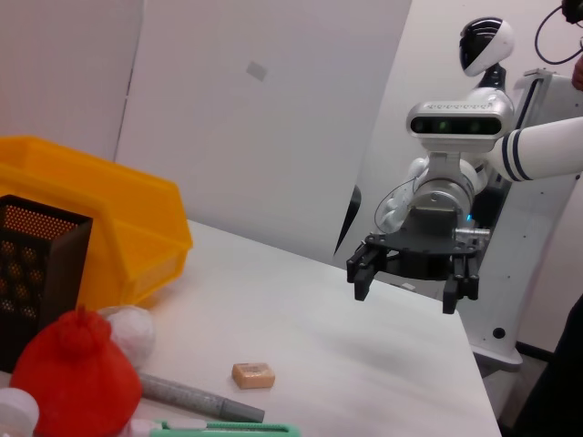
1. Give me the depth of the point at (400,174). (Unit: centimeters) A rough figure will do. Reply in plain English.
The depth of the point at (400,174) is 252 cm.
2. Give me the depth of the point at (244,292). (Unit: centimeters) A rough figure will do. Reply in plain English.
The depth of the point at (244,292) is 68 cm.
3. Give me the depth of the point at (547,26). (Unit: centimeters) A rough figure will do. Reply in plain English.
The depth of the point at (547,26) is 237 cm.
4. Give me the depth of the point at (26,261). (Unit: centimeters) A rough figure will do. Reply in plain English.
The depth of the point at (26,261) is 39 cm.
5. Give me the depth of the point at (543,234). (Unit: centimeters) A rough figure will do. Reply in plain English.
The depth of the point at (543,234) is 189 cm.
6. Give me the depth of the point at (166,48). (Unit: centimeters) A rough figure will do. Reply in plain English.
The depth of the point at (166,48) is 90 cm.
